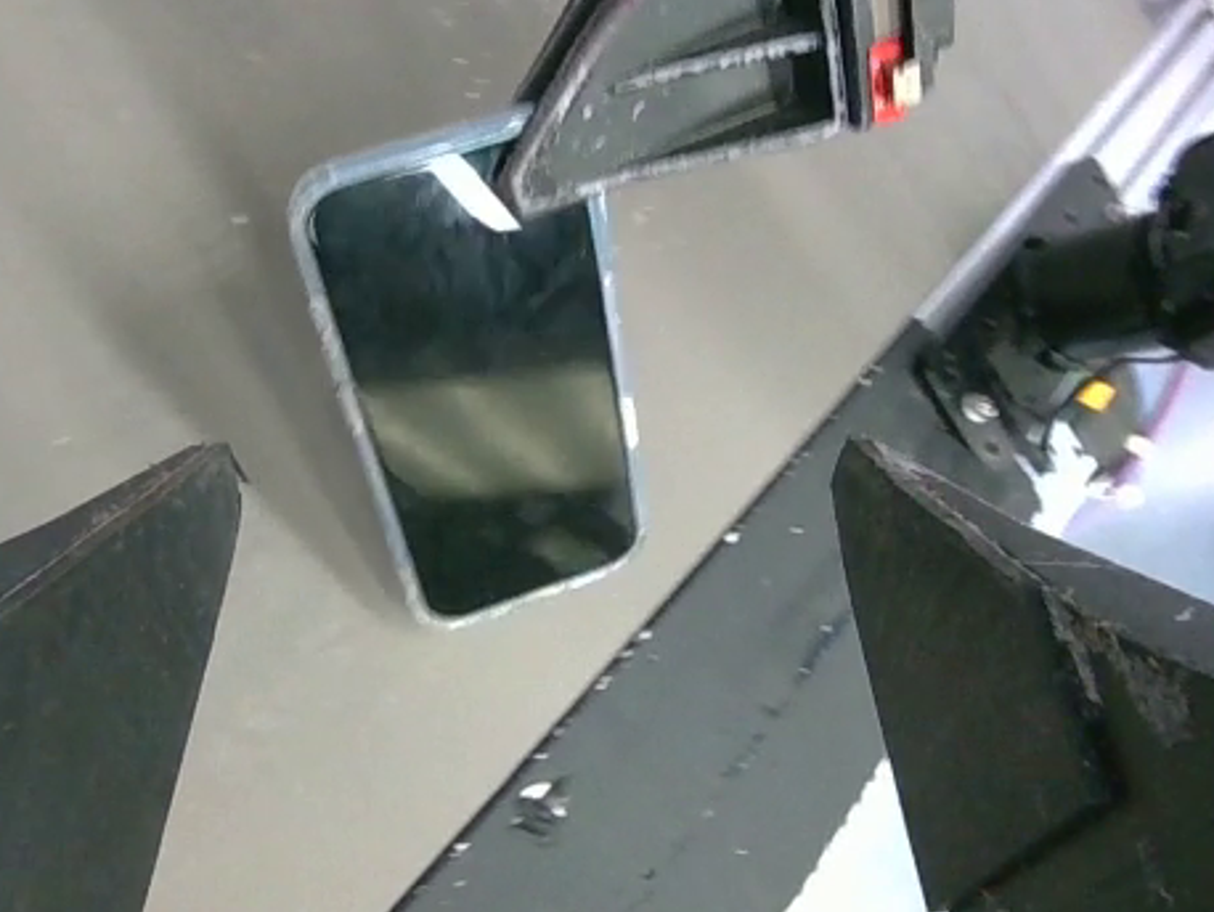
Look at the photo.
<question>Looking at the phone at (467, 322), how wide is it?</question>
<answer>75 millimetres</answer>
